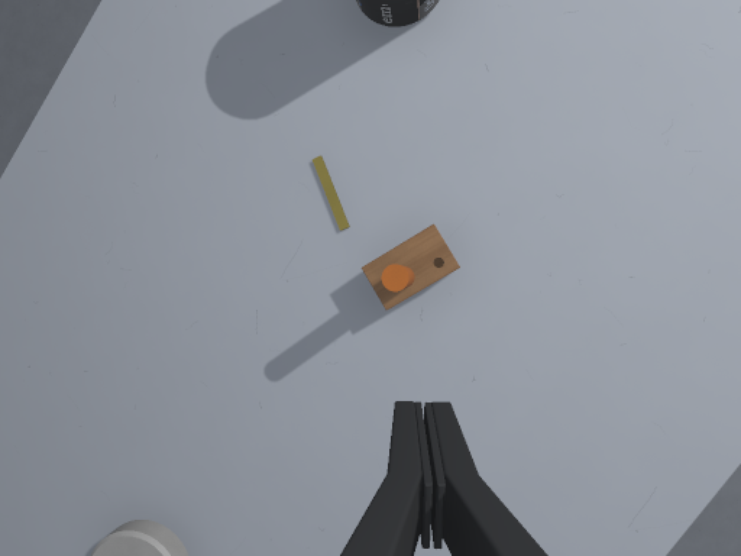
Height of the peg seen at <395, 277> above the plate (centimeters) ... 7cm
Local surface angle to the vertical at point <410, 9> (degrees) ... 0°
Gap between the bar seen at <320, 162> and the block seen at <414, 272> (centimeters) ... 4cm
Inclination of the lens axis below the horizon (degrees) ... 81°
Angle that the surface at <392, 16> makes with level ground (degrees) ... 90°
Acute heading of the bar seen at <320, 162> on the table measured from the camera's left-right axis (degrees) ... 68°
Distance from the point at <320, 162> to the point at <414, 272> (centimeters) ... 12cm
